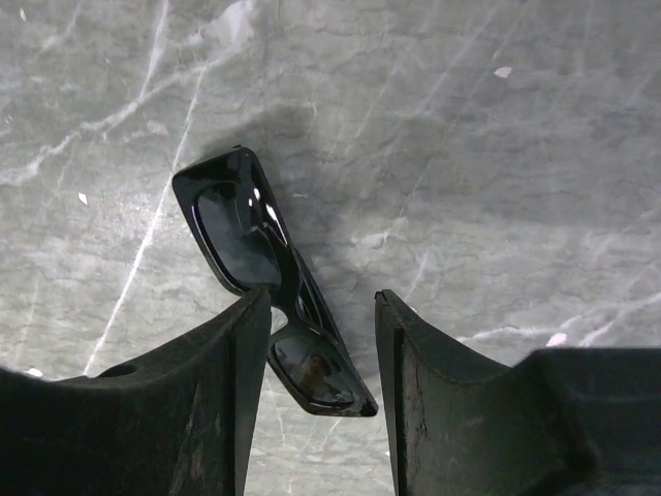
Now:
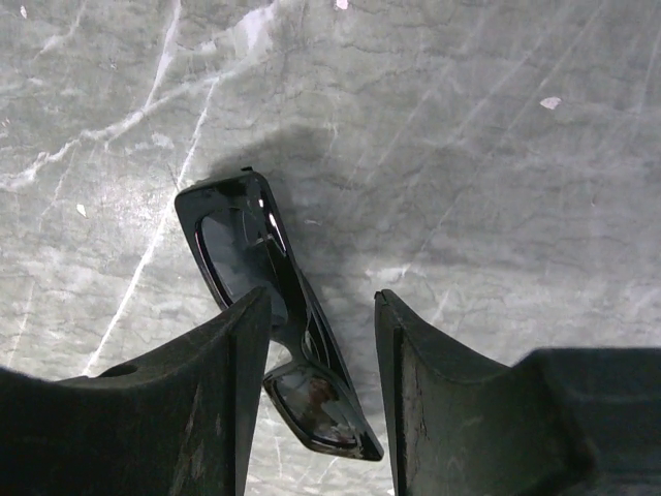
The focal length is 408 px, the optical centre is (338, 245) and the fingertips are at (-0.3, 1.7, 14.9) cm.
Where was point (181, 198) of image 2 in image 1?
[177, 180]
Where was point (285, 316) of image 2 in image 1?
[279, 282]
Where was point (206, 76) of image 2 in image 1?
[194, 66]
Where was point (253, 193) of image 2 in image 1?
[244, 170]
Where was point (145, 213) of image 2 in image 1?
[143, 198]
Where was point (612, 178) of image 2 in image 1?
[563, 137]
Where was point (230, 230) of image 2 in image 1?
[224, 209]
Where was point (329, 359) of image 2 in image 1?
[324, 327]
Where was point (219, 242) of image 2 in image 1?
[215, 220]
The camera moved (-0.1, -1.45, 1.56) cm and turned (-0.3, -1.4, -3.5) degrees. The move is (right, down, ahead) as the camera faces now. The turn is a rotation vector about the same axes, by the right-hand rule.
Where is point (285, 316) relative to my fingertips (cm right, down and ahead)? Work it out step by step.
Same point in image 1: (279, 282)
Lens distortion: small
Corrected for the turn = (279, 282) rotated by (0.3, 1.4, 3.5) degrees = (287, 276)
Disparity in y = 276 - 316 = -40 px
Pixels from centre = 276 - 245 = 31 px
Depth = (focal length · move down - pixels from centre · move ahead) / disparity = (408 · (-1.45) - 31 · 1.56) / (-40) = (-591.6 - 48.36) / (-40) = -639.96 / (-40) = 16.0 cm
Right of the camera = (x - centre x) · depth / focal length = (285 - 338) · 16.0 / 408 = -2.1 cm
Down from the camera = (y - centre y) · depth / focal length = (316 - 245) · 16.0 / 408 = 2.8 cm
Offset = (right, down, depth) - fingertips = (-2.1, 2.8, 16.0) - (-0.3, 1.7, 14.9) = (-1.8, 1.1, 1.1) cm
Between the fingers? maybe
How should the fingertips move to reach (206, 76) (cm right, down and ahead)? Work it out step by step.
Same point in image 1: (194, 66)
Lens distortion: small, but the point shifts too little to triangulate reliably
Depth ≈ 14.5 cm
Right of the camera = (x - centre x) · depth / focal length = (206 - 338) · 14.5 / 408 = -4.7 cm
Down from the camera = (y - centre y) · depth / focal length = (76 - 245) · 14.5 / 408 = -6.0 cm
Offset = (right, down, depth) - fingertips = (-4.7, -6.0, 14.5) - (-0.3, 1.7, 14.9) = (-4.4, -7.7, -0.4) cm
Between the fingers? no
